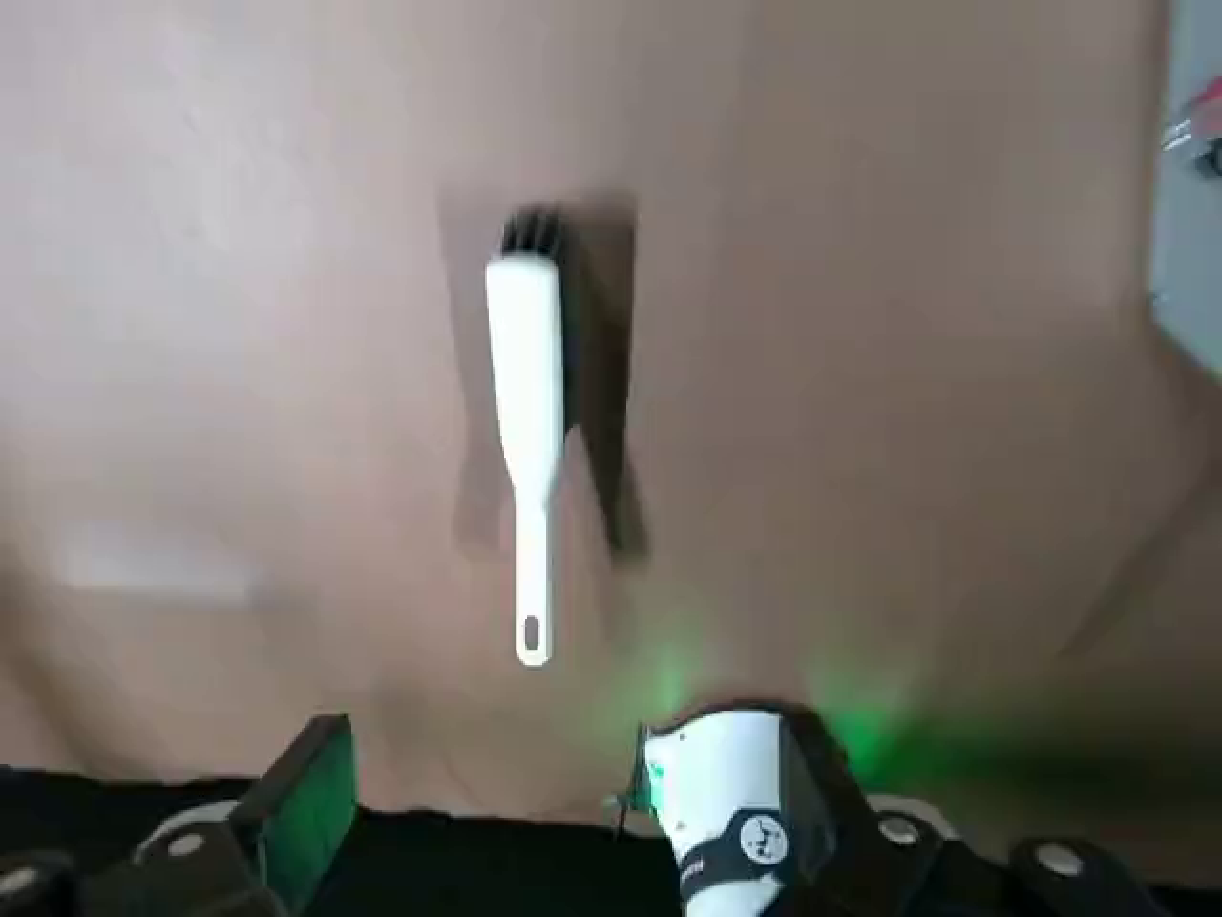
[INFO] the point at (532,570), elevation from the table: 7 cm
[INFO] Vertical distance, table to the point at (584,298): 0 cm
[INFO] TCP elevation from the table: 33 cm
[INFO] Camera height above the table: 42 cm
